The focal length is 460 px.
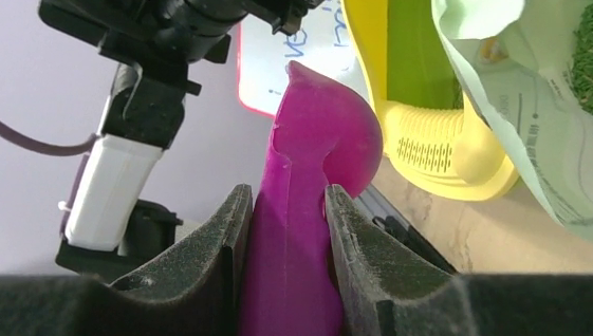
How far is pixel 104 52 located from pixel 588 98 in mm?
308

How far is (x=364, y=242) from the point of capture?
9.5 cm

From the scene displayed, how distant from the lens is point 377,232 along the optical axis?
101 mm

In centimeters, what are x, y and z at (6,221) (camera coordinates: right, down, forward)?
(-54.1, 9.9, 85.4)

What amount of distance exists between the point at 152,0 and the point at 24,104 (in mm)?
623

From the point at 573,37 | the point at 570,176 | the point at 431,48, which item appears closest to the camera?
the point at 570,176

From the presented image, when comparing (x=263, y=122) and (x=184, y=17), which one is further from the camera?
(x=263, y=122)

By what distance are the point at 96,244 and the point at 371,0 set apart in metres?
0.400

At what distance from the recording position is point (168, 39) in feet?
1.044

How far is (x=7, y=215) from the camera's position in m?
0.850

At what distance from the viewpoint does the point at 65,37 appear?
77.8 centimetres

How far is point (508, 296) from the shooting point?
0.034 metres

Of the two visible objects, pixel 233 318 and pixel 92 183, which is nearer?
pixel 233 318

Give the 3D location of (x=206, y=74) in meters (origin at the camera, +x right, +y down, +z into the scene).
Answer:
(-0.164, -0.171, 0.829)

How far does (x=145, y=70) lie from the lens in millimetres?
329

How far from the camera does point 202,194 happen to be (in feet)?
2.946

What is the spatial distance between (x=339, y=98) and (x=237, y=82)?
0.682m

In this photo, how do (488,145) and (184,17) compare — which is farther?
(488,145)

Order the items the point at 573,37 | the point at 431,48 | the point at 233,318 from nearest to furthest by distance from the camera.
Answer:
1. the point at 233,318
2. the point at 573,37
3. the point at 431,48

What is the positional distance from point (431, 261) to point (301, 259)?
560mm

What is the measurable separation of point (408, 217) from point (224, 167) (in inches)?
14.59

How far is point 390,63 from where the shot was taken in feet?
1.784

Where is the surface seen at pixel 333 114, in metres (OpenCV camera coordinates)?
(0.014, -0.021, 0.179)
